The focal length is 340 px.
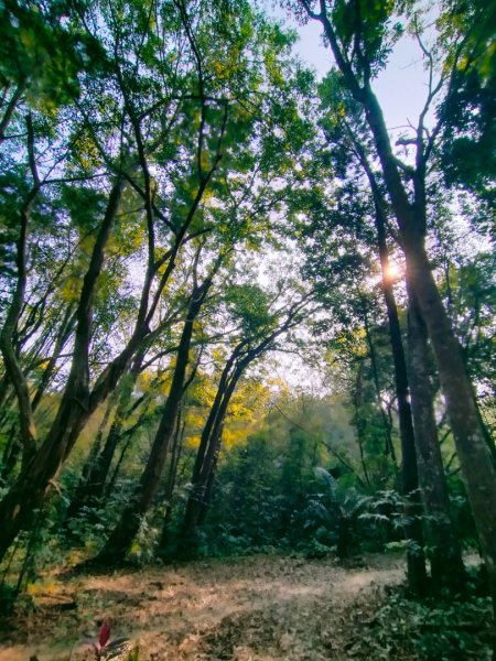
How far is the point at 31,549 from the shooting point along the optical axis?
5.21 m

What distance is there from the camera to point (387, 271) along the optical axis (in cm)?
783

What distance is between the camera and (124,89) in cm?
472

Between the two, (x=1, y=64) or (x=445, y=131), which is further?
(x=445, y=131)

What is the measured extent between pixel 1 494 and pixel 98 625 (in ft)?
13.6

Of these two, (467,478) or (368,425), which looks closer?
(467,478)

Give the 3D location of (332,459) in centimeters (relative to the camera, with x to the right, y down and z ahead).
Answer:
(484, 743, 1962)

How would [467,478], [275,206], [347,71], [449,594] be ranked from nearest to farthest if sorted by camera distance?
[467,478], [449,594], [347,71], [275,206]

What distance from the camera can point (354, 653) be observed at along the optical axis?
4.15m

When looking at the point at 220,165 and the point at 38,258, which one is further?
the point at 38,258

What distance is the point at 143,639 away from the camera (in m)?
4.83

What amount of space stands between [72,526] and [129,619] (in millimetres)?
2435

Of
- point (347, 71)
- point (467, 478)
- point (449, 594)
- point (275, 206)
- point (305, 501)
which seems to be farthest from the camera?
point (305, 501)

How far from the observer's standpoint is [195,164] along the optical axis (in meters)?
6.97

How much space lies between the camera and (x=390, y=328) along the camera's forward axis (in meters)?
7.38

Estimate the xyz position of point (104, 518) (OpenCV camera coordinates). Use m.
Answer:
(-3.79, 4.95, 9.00)

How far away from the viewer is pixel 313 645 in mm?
4586

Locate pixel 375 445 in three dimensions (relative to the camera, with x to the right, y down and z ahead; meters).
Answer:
(6.25, 5.66, 16.80)

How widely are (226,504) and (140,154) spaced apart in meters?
16.0

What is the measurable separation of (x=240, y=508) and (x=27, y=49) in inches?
693

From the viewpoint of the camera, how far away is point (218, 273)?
11.8m

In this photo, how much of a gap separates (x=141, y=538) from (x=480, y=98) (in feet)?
40.7

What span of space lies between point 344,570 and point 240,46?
1329cm
